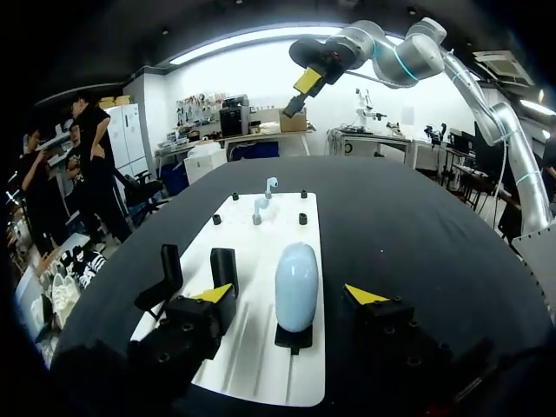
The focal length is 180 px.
- Estimate depth: the spot at (335, 287).
a. 0.54 metres
b. 0.15 metres
c. 0.29 metres
d. 0.08 metres
- b
- Please determine whether the spot at (321, 208) is closer to the camera than the spot at (242, 108).
a. No
b. Yes
- b
- Ranking the spot at (246, 202) and the spot at (326, 149) by distance from the camera, which comes out farther?
a. the spot at (246, 202)
b. the spot at (326, 149)
- b
- Under 2 metres from the camera, the spot at (214, 106)?
a. Yes
b. No
- b
- In the actual world, the spot at (326, 149) is how far from the spot at (391, 128)?
a. 2.20 metres
b. 1.16 metres
c. 0.62 metres
- b
- Tell me how far it is between the spot at (246, 202) and the spot at (321, 208).
a. 0.12 metres
b. 0.26 metres
c. 0.54 metres
- a
